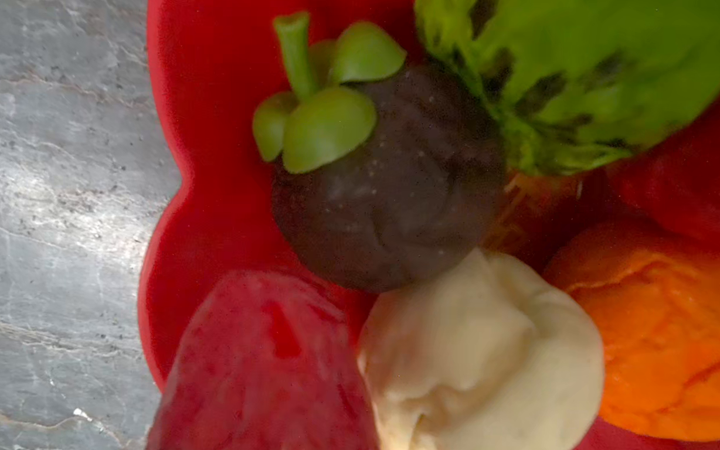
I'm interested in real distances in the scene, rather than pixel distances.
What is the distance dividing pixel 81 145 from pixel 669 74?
0.152 m

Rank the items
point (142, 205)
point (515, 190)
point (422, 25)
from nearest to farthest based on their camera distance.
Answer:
point (422, 25) → point (142, 205) → point (515, 190)

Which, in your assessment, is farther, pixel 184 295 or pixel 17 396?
pixel 17 396

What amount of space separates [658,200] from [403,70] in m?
0.082

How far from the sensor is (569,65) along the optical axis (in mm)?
89

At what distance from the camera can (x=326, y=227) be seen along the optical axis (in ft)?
0.315

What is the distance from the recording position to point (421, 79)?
0.099 meters

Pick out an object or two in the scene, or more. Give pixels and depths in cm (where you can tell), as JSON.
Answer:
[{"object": "red plate", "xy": [213, 95], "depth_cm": 9.0}, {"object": "red strawberry", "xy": [261, 430]}]

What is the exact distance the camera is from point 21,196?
0.388 feet

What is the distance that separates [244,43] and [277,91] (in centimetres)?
1.4

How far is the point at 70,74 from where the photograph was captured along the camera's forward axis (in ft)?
0.376

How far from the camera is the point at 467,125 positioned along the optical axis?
0.105m

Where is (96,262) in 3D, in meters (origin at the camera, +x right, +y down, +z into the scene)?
(-0.100, 0.013, 0.131)

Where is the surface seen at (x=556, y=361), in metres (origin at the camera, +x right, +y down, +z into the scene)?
(0.048, 0.034, 0.113)

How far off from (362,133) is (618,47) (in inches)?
1.82

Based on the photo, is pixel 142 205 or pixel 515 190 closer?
pixel 142 205

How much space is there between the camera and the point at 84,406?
0.145 m

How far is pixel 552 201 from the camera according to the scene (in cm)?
17.1
